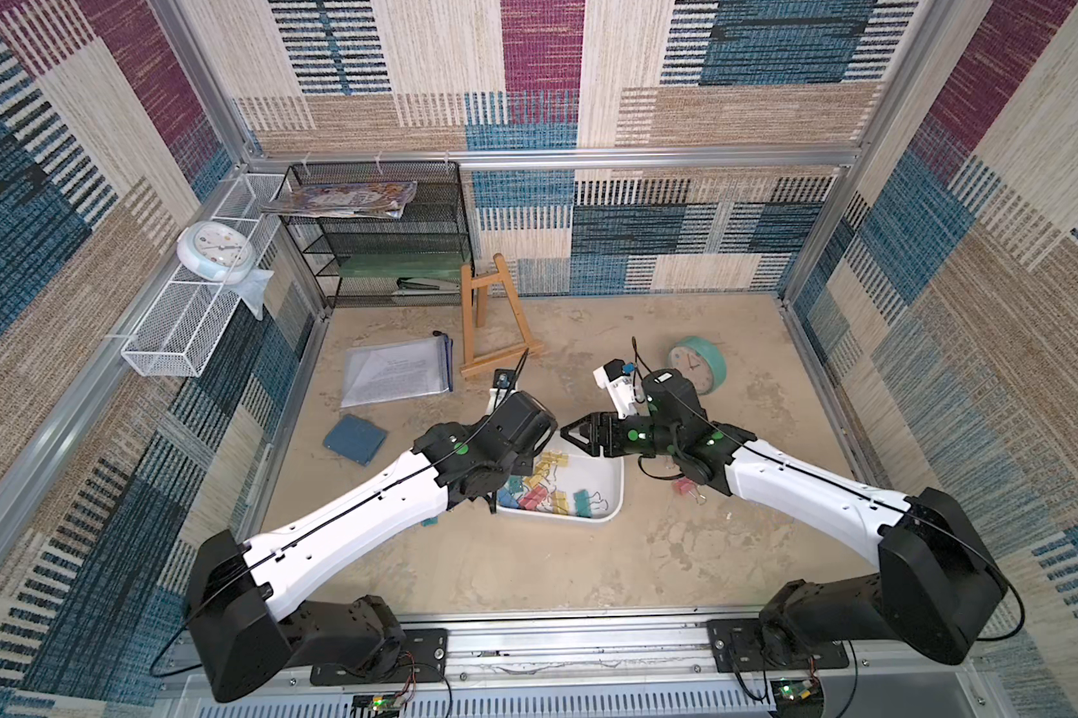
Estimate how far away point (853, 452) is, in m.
1.011
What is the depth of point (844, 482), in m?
0.505
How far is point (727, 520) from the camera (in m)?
0.877
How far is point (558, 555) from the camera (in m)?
0.844
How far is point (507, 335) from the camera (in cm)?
115.7
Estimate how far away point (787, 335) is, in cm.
115.9
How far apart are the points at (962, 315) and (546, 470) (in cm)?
72.6
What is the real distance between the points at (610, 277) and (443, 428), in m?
0.778
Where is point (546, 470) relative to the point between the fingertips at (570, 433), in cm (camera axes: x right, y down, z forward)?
-3.7, 9.5, 12.9
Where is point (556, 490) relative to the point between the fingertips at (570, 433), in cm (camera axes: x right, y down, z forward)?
-1.8, 12.6, 10.6
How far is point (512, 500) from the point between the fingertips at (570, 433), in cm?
18.7
